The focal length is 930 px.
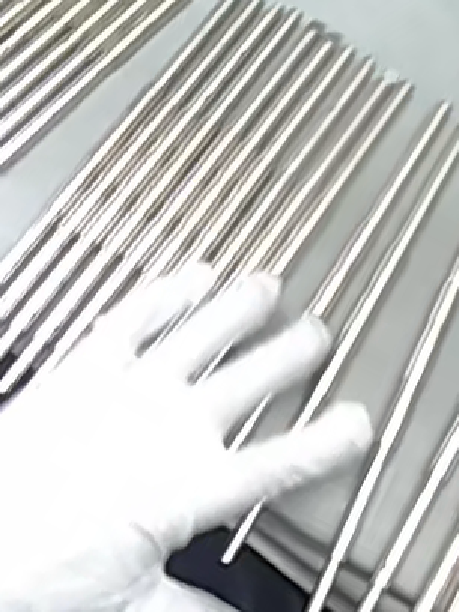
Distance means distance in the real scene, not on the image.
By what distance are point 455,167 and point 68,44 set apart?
7.24 inches

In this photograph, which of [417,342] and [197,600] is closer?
[197,600]

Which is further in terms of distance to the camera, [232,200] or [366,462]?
[232,200]

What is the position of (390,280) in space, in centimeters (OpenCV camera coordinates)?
(6.7, -1.1, 38.7)

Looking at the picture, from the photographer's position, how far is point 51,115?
41.5 centimetres

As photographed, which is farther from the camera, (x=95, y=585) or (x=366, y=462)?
(x=366, y=462)

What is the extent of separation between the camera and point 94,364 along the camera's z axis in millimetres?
348

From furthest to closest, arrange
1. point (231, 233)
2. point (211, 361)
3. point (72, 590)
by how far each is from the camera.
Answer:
point (231, 233)
point (211, 361)
point (72, 590)

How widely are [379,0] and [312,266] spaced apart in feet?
0.462

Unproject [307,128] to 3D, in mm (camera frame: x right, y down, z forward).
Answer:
(35, -79, 410)

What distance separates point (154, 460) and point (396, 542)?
3.80 inches

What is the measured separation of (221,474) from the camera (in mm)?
334

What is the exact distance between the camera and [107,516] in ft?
1.054

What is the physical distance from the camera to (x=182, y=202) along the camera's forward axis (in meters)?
0.397

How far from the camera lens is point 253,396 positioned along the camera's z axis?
352 millimetres

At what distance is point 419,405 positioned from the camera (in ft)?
1.214

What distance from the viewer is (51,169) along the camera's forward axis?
40.9cm

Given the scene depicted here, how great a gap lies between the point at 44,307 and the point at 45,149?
0.244ft

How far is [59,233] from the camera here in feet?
1.293

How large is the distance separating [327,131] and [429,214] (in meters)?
0.059

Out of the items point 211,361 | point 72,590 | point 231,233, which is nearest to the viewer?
point 72,590

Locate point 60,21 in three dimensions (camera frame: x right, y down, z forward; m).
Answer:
(-0.077, -0.130, 0.425)

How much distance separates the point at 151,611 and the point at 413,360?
13.5 centimetres
